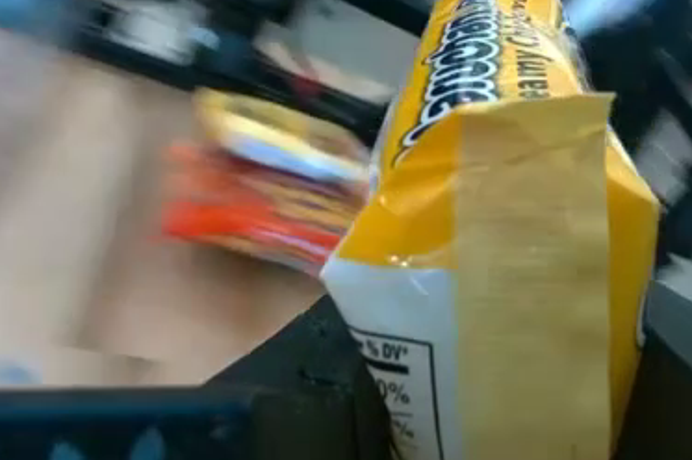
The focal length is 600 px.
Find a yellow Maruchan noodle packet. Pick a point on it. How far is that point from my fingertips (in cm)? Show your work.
Where the fingertips would meet: pixel (489, 265), depth ~ 11.0 cm
Yellow Maruchan noodle packet: pixel (488, 271), depth ~ 6.5 cm
Forward = object depth - fingertip depth = 6.5 - 11.0 = -4.5 cm
Right of the fingertips ~ -0.4 cm
Down from the fingertips ~ -0.7 cm
Distance = sqrt(forward**2 + right**2 + down**2) = sqrt((-4.5)**2 + (-0.4)**2 + (-0.7)**2) = 4.6 cm
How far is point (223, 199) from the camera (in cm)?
35.6
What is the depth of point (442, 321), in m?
0.07
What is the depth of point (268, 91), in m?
0.54
